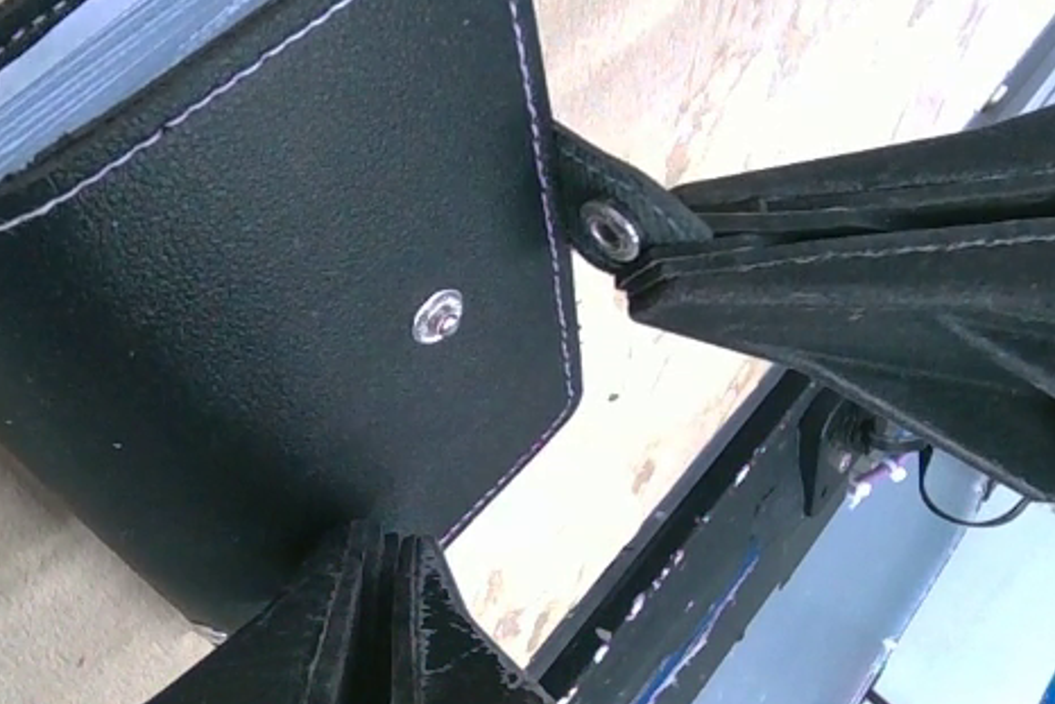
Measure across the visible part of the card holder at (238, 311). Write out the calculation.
True size: about 7.8 cm
Edges: (5, 443), (533, 30)
Size in pixels = sqrt((533 - 5)^2 + (443 - 30)^2) = 670 px
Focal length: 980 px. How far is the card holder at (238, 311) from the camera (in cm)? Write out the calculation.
Depth = focal length * true size / size in pixels = 980 * 7.8 / 670 = 11.4 cm
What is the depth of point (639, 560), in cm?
32.6
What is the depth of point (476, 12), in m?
0.11
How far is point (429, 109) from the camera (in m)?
0.11
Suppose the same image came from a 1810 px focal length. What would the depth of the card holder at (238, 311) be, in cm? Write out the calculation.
Depth = focal length * true size / size in pixels = 1810 * 7.8 / 670 = 21.1 cm
